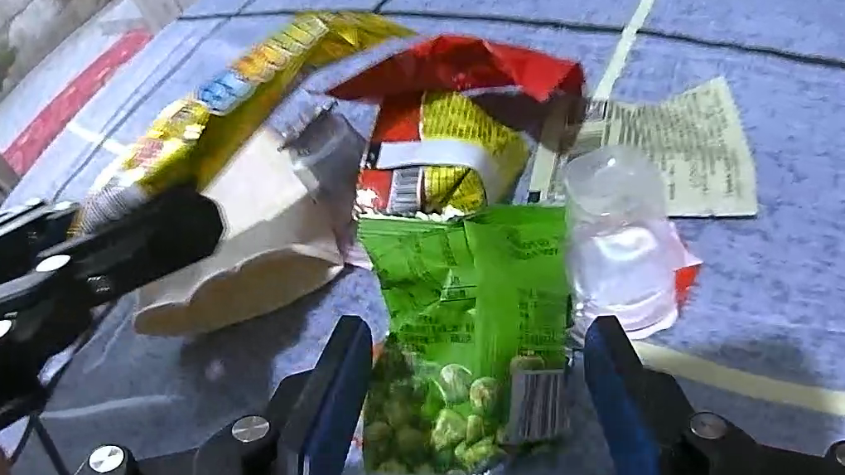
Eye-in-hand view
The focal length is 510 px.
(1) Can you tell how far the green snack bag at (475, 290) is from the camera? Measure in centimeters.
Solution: I'd estimate 12 cm.
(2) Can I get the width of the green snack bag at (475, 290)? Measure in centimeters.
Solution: That'd be about 5 cm.
